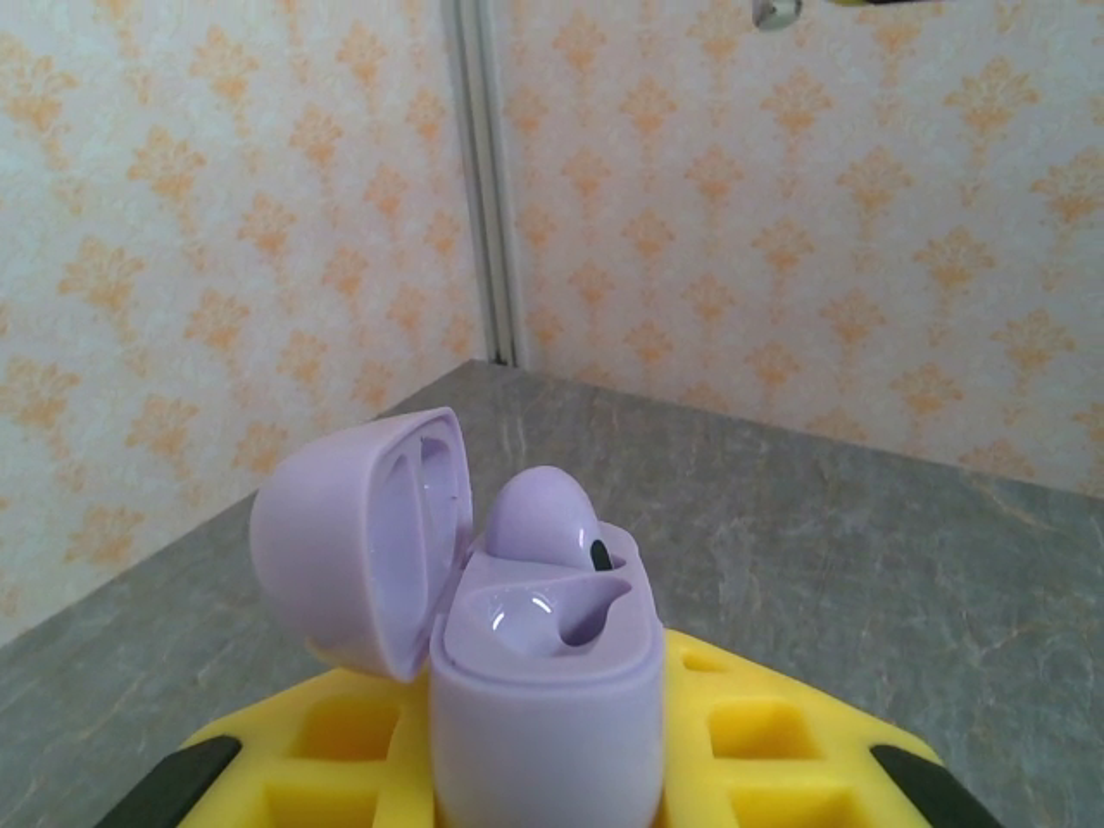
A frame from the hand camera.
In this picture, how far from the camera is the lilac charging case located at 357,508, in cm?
The depth is 5.6 cm.
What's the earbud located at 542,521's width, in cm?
I'd put it at 1.2 cm.
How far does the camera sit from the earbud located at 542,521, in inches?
I'd estimate 3.0 in.
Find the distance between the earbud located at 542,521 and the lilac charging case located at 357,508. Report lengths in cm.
My estimate is 2.5 cm.
